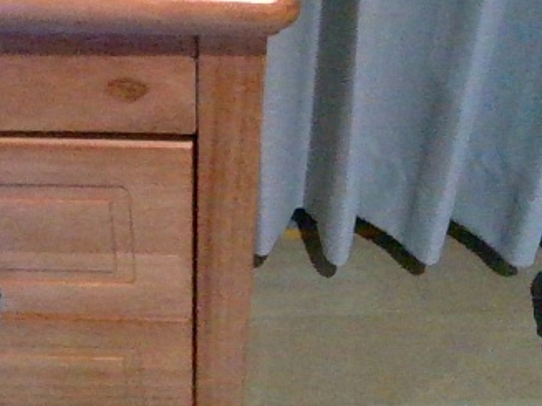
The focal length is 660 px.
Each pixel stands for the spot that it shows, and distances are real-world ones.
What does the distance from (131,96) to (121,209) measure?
83 millimetres

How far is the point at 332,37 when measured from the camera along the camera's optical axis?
755 mm

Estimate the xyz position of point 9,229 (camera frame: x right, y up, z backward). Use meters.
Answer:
(-0.172, -0.018, -0.422)

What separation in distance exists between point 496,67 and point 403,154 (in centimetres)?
16.3

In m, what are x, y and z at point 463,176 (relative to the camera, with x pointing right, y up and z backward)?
(0.264, 0.039, -0.943)

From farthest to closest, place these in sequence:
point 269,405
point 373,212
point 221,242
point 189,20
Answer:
point 373,212 → point 269,405 → point 221,242 → point 189,20

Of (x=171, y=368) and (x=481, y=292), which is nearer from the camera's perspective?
(x=171, y=368)

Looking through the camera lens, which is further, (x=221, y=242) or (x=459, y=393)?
(x=459, y=393)

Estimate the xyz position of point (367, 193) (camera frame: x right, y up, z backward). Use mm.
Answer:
(132, 16, -939)

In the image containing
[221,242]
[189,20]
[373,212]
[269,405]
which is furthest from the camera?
[373,212]

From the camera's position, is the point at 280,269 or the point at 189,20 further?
the point at 280,269

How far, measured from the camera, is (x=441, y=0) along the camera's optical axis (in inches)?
29.75

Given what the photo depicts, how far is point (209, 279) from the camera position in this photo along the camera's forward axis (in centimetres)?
45.9

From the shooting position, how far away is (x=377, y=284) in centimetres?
96.2

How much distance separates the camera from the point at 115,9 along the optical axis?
318mm

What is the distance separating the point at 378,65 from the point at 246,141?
0.456 m

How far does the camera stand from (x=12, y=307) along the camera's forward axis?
1.523 feet

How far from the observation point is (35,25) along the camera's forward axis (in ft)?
1.053

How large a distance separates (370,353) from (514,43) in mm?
415

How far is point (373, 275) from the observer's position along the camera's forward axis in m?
0.975

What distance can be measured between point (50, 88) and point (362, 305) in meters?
0.645

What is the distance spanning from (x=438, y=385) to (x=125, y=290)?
483 millimetres

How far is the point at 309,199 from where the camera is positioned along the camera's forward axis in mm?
920
